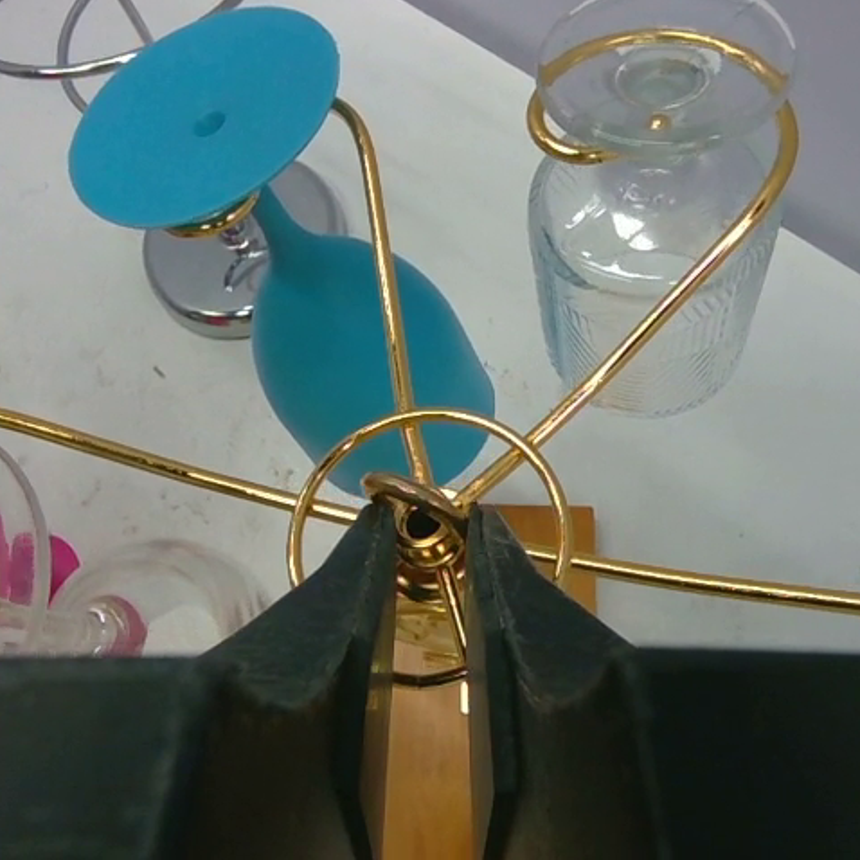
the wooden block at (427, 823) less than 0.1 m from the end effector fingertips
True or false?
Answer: false
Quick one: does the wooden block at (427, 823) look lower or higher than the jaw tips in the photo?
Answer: lower
